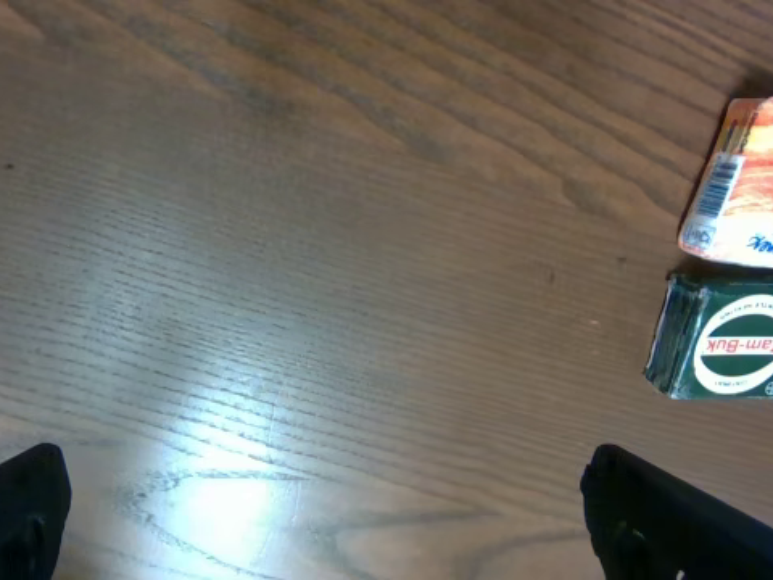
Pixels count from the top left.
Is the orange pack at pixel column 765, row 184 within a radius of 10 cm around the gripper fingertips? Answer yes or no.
No.

